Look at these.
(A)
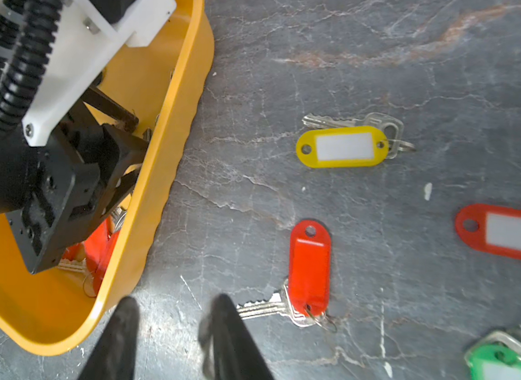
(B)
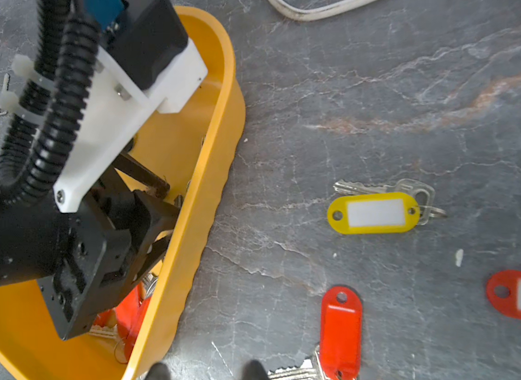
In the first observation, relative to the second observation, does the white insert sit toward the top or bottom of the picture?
top
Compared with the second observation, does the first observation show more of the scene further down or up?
down
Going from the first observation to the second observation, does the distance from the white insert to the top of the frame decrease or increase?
increase
